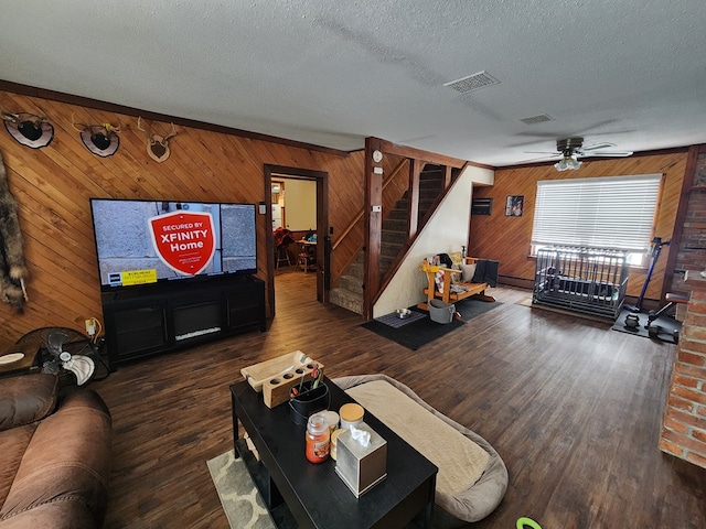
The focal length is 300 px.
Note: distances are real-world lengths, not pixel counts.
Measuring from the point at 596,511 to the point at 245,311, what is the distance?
131 inches

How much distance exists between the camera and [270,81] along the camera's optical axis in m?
2.26

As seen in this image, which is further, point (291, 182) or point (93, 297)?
point (291, 182)

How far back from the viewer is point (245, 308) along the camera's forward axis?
11.7ft

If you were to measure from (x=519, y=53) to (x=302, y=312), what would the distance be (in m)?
3.84

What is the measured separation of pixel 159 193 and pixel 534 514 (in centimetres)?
406

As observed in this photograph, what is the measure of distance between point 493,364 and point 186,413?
112 inches

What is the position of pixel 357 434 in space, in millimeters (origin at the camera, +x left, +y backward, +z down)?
(-19, -1153, 656)

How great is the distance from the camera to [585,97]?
2.49m

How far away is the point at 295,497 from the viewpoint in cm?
112

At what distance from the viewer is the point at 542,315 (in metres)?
4.59

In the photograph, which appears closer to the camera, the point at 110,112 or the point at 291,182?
the point at 110,112

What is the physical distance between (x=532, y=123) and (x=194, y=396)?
4.25 meters

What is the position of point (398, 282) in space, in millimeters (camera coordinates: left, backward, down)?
(-719, -4707, 286)

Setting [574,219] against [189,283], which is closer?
[189,283]

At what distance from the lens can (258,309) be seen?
3.68 m

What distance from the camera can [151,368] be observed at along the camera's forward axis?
113 inches

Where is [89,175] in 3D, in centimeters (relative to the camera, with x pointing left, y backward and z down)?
(252, -287, -85)

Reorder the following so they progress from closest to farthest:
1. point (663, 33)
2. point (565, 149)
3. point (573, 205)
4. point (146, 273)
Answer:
point (663, 33), point (146, 273), point (565, 149), point (573, 205)

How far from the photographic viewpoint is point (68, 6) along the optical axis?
1.47m

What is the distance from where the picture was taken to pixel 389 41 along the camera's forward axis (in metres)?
1.71

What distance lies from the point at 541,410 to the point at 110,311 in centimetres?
380

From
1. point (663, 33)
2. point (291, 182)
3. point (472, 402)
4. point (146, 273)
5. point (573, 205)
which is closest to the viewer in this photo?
point (663, 33)
